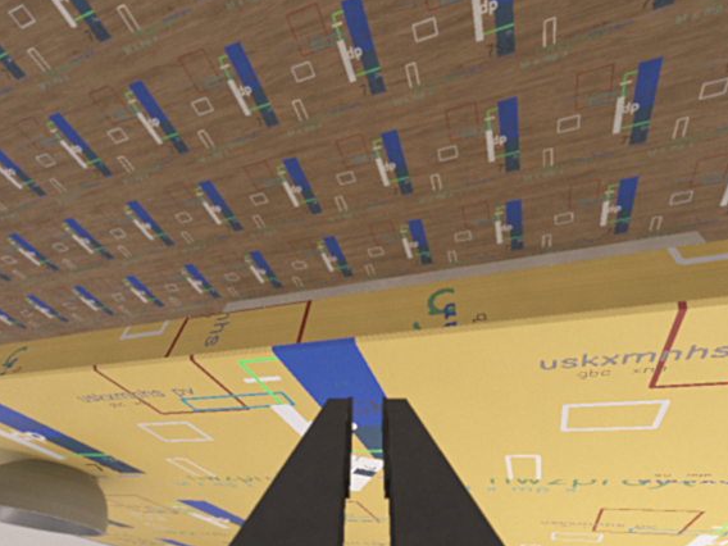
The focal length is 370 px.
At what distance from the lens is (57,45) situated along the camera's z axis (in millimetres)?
813

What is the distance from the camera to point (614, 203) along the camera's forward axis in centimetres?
93.0

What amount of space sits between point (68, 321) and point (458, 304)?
6.402ft

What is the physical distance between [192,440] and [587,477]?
279 millimetres

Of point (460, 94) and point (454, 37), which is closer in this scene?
point (454, 37)

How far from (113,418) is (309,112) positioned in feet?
2.480

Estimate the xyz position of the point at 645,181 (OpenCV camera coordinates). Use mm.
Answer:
(666, -216, 881)

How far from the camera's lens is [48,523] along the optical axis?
400mm

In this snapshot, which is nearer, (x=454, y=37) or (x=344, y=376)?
(x=344, y=376)

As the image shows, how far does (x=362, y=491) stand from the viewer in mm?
326

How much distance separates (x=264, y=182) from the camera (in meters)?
1.000

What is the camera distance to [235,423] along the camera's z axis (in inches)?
9.57

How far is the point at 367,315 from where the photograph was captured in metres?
0.169

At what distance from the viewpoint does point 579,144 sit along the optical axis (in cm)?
83.7

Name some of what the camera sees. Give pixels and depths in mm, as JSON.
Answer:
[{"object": "bowl", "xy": [36, 495], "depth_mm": 318}]

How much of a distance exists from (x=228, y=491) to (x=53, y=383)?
0.719ft

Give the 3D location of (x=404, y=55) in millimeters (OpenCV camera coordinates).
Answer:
(81, -433, 753)

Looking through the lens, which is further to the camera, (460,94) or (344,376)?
(460,94)
